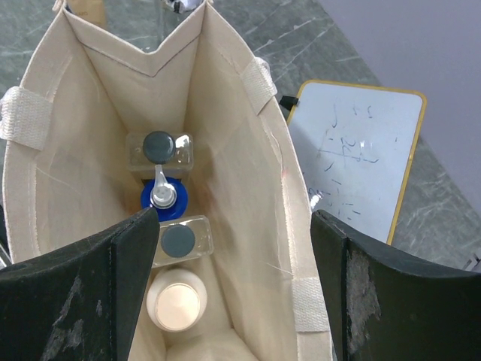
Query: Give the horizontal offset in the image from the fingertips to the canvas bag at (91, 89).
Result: left 14.2 cm
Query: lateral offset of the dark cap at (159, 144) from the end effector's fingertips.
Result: left 9.1 cm
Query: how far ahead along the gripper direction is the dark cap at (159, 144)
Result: 14.8 cm
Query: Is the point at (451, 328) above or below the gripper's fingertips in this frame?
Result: below
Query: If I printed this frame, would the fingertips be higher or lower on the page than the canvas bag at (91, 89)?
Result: lower
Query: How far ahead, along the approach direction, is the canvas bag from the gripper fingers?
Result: 15.5 cm
